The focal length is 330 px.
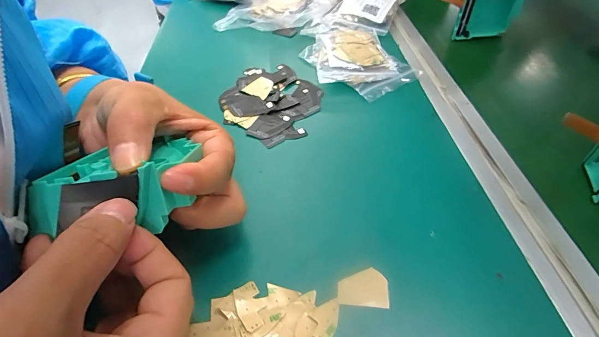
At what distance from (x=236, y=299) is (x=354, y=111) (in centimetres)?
20.2

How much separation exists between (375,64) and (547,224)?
0.667ft

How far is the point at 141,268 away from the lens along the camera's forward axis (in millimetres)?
148

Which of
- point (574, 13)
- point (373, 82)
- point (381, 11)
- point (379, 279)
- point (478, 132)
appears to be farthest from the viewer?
point (574, 13)

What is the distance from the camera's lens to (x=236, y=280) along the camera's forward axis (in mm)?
205

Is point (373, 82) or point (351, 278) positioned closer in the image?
point (351, 278)

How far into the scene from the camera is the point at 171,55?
2.523 ft

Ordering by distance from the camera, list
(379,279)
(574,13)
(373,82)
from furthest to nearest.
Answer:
(574,13) > (373,82) > (379,279)

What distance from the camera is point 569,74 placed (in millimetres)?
466

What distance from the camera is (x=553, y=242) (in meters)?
0.216

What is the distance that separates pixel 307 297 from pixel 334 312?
18 mm

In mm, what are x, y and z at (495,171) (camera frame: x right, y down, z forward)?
(153, 2, 263)

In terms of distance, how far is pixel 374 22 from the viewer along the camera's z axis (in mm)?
411

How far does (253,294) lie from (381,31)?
0.339 m

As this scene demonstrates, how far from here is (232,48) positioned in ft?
2.439

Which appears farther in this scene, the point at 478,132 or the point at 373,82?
the point at 373,82

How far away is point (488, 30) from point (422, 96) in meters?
0.187

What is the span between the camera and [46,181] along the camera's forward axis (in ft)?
0.485

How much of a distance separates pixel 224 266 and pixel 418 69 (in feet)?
0.925

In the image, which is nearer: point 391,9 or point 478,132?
point 478,132

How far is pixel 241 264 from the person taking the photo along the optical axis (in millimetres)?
213

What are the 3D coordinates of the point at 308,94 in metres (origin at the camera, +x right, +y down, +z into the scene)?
(0.009, -0.075, 0.335)

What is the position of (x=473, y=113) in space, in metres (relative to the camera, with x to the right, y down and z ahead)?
(0.161, -0.051, 0.311)
